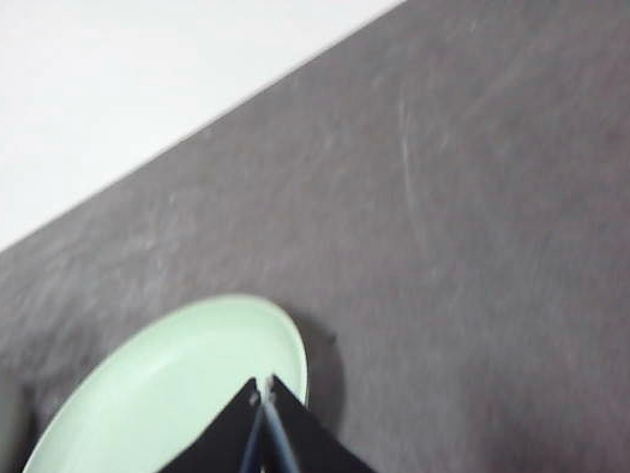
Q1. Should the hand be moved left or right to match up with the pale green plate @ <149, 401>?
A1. left

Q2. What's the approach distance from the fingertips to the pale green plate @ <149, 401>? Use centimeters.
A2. about 18.9 cm

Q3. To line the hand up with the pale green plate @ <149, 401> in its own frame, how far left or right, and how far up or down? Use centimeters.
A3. left: 7.5 cm / down: 12.7 cm

